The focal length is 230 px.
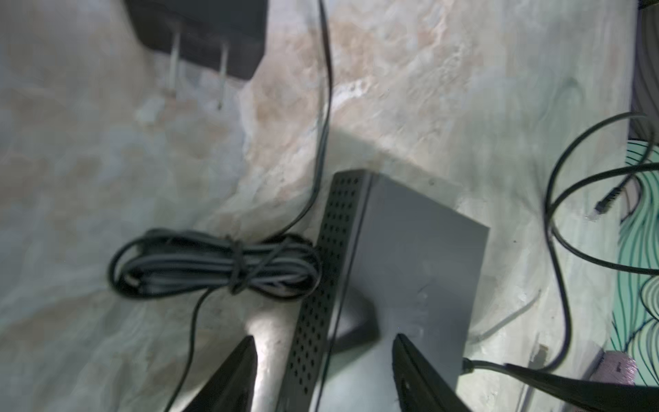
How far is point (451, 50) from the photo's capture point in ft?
0.496

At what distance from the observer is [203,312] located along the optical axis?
8.9cm

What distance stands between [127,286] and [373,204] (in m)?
0.087

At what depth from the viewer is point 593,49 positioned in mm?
281

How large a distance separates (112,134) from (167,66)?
0.028 m

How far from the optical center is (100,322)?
0.244ft

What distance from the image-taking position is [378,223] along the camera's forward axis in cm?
9.7

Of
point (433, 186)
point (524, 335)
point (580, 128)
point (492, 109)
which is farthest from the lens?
point (580, 128)

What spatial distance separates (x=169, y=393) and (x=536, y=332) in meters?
0.347

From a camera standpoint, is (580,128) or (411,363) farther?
(580,128)

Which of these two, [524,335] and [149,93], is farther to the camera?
[524,335]

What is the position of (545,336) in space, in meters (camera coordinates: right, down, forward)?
(0.263, 0.138, 0.273)

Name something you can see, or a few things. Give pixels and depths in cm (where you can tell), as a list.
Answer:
- power adapter (199, 31): 6.7 cm
- bundled cord (213, 263)

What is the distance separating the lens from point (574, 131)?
270 millimetres

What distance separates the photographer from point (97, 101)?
2.78 inches

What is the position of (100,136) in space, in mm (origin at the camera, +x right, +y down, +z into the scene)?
(-69, -22, 71)

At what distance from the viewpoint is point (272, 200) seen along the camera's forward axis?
9.9 cm

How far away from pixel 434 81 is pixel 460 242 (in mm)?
94
